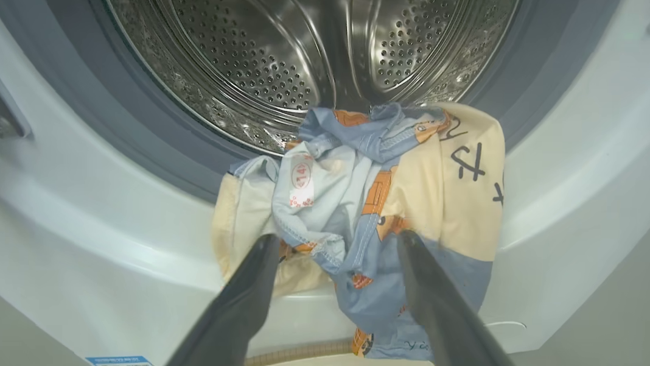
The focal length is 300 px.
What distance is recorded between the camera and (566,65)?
167mm

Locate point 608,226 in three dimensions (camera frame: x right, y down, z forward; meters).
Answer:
(0.241, 0.037, 0.234)

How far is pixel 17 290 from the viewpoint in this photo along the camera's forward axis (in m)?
0.242

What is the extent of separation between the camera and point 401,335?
277 millimetres

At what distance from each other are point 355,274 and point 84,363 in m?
0.335

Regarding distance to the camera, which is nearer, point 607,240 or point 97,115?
point 97,115

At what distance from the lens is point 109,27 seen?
0.205m

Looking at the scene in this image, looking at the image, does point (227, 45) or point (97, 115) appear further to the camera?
point (227, 45)

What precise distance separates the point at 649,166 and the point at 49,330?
0.527 m

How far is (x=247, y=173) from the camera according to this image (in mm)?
205

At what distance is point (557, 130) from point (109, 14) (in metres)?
0.319

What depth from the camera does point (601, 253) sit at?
0.846 ft

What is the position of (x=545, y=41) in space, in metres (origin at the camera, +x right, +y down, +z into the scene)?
(0.133, -0.086, 0.171)

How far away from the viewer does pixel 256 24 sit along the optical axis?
1.512 ft

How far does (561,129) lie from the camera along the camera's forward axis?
0.196 meters

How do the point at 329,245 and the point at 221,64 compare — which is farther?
the point at 221,64

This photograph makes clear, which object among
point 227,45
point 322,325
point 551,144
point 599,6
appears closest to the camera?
point 599,6

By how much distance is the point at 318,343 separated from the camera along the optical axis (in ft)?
1.074

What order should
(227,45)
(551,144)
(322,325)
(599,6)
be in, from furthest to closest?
(227,45)
(322,325)
(551,144)
(599,6)

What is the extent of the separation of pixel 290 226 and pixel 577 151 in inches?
8.39

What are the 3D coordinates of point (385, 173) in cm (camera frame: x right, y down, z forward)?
(4.3, -0.7, 21.2)

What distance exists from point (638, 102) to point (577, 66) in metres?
0.060

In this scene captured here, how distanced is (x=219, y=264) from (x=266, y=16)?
1.243 feet
